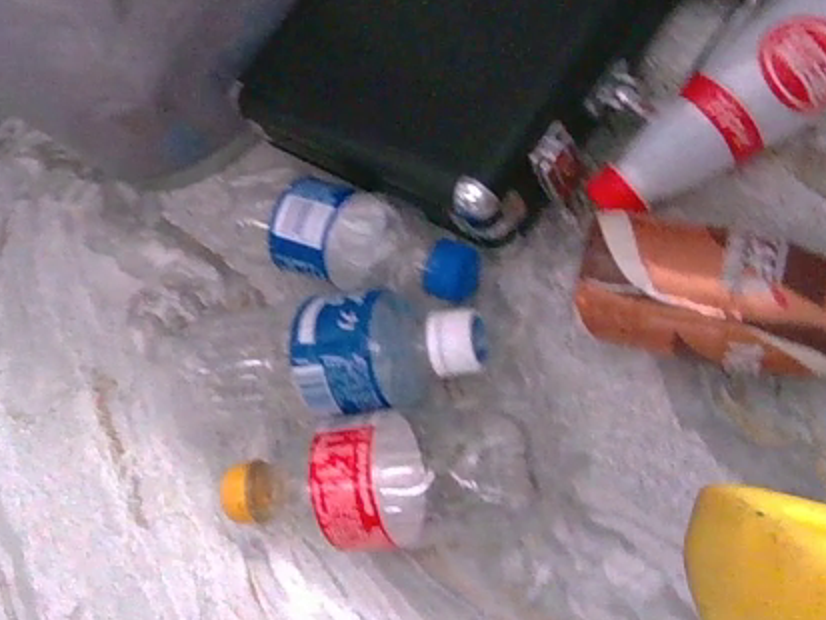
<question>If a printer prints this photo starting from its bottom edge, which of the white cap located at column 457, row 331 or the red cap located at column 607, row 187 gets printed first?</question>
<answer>The white cap</answer>
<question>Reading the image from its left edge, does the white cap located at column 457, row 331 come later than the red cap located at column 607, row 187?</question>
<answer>No</answer>
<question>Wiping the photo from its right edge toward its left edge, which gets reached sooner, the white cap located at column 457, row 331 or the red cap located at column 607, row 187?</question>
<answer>The red cap</answer>
